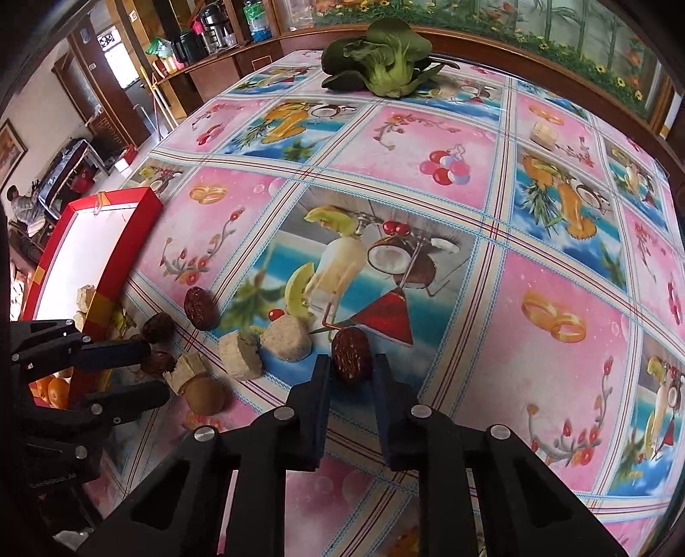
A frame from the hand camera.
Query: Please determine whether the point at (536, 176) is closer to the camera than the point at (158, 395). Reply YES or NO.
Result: NO
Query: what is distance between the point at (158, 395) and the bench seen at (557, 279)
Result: ~0.254 metres
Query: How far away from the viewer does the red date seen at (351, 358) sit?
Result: ~0.118 metres
